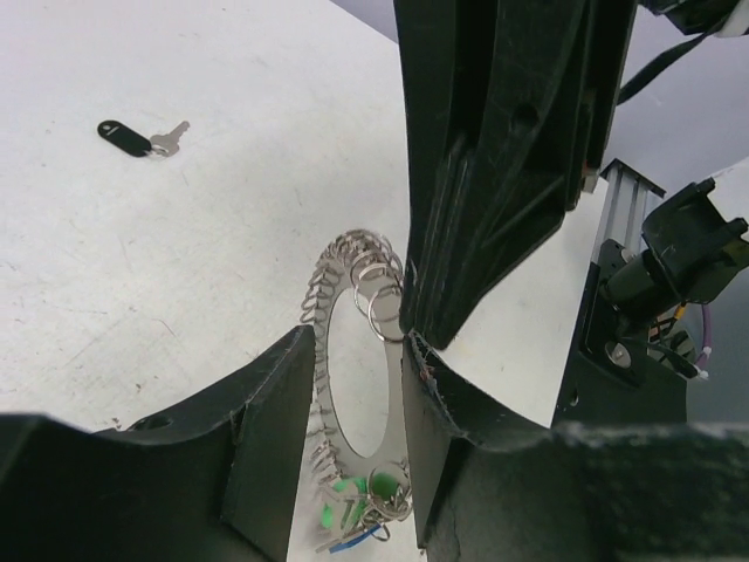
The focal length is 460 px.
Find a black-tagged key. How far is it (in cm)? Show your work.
Position in the image: (112, 131)
Edges: (101, 124), (149, 153)
Apparent size = √((149 - 101)² + (153 - 124)²) = 56 px
True size ≈ 5.0 cm
Distance from the camera = focal length · true size / apparent size = 460 · 5.0 / 56 = 41.1 cm
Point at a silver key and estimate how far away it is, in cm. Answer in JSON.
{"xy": [165, 145], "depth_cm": 41.0}
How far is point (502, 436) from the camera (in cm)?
6.9
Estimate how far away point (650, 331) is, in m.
0.496
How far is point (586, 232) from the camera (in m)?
0.572
